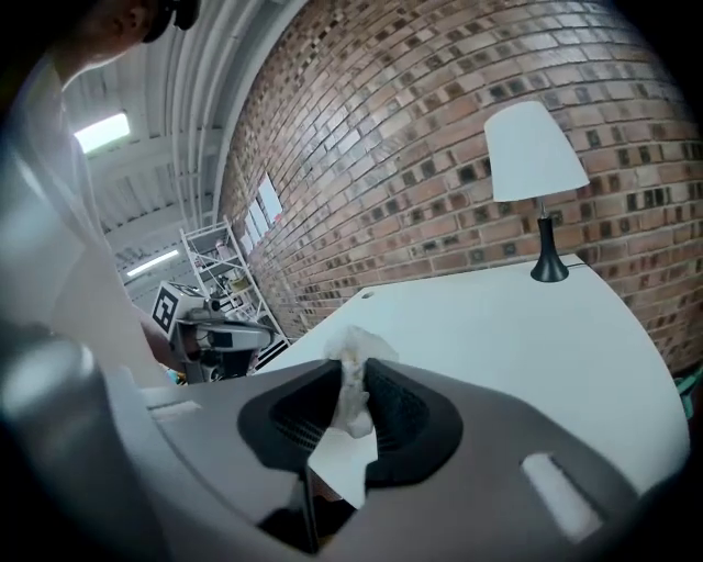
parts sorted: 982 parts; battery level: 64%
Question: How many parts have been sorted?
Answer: 982 parts

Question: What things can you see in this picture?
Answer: I can see a table lamp, a white table, a brick wall, a shelving rack, ceiling lights, part of a person, and a gripper holding something white and crumpled.

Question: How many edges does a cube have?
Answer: 12 edges

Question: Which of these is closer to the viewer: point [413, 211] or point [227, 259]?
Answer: Point [413, 211]

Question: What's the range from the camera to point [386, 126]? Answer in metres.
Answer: 0.437 m

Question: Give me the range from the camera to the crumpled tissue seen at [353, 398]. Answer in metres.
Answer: 0.097 m

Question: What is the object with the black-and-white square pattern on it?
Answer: It appears to be a handheld gripper device with a square marker attached.

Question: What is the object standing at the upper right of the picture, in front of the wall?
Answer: It is a table lamp.

